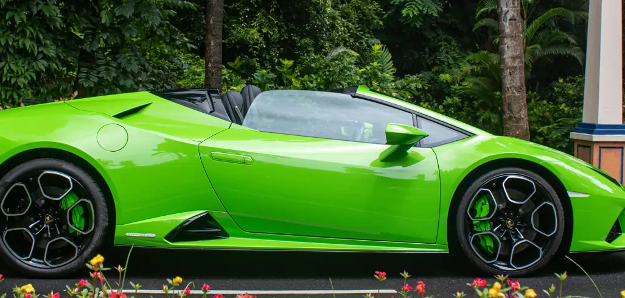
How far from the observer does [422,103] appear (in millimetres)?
9867

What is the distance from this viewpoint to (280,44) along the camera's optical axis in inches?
685

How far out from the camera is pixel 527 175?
4.21 m

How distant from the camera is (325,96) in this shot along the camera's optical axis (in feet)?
14.5

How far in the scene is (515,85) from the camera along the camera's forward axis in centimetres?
793

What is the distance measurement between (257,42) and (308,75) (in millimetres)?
6982

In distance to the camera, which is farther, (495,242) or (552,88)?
(552,88)

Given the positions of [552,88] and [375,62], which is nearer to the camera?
[375,62]

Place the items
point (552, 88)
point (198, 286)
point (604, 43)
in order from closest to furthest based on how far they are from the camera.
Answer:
point (198, 286), point (604, 43), point (552, 88)

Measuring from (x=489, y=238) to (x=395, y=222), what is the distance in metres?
0.62

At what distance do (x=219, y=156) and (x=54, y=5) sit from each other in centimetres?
481

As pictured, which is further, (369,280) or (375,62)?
(375,62)

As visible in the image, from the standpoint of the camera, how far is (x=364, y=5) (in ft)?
58.4

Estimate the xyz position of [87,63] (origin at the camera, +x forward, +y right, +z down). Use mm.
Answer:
(8209, -2741, -1041)

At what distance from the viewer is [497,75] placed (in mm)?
10935

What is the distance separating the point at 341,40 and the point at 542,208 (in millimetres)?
13644

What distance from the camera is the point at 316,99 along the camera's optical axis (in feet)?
14.4

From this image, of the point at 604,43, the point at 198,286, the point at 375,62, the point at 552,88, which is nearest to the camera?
the point at 198,286

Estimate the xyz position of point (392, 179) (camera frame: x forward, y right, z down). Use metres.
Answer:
(4.07, 0.48, 0.18)

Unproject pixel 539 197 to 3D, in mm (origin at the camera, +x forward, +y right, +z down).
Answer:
(4230, 1393, 300)

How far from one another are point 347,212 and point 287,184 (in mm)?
399

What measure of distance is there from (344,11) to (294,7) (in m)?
1.56

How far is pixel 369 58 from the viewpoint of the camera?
17.0 m
